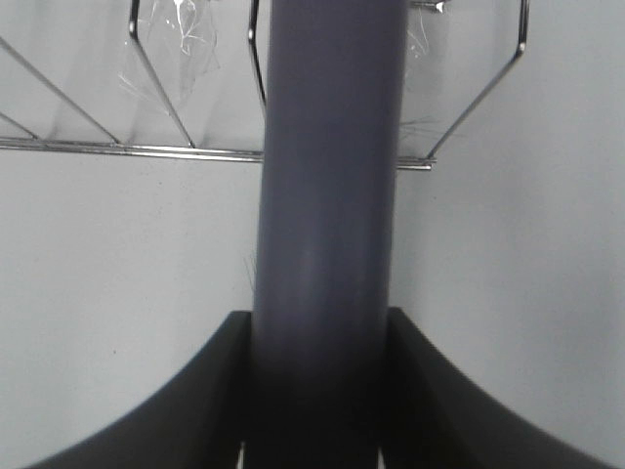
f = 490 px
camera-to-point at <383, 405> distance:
0.106 m
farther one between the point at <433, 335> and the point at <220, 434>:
the point at <433, 335>
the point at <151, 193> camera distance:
0.245 m
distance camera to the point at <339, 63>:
0.094 m
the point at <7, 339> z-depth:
0.235 m
